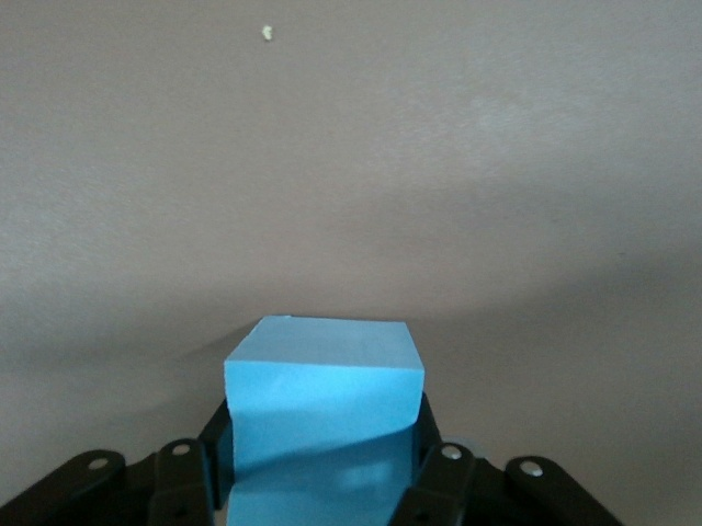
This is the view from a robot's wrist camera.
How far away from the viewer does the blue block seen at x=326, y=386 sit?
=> 0.131 metres.
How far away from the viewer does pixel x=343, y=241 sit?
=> 0.177 metres.
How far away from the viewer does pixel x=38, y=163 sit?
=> 0.161 metres.
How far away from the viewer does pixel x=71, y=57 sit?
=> 0.159 metres.
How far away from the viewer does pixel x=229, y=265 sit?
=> 0.173 metres.
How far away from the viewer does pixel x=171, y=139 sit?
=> 0.166 metres.
